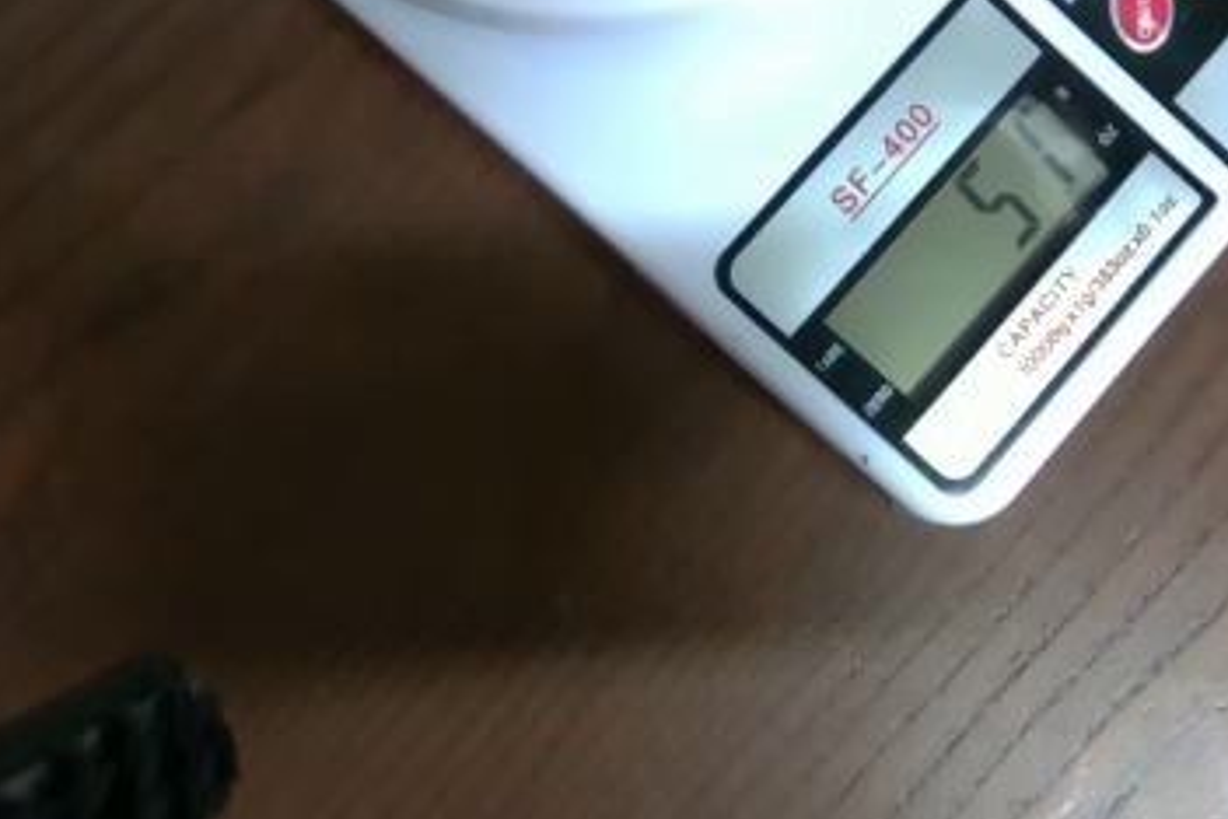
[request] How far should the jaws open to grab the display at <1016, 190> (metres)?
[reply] Best guess: 0.018 metres.
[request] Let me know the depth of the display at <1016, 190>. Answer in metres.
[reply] Roughly 0.182 metres.
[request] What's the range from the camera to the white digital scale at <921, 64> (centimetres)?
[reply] Depth: 18.3 centimetres.
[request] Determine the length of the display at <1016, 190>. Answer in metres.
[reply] I'd say 0.051 metres.
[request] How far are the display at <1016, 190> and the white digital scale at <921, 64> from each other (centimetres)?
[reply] I get 2.5 centimetres.
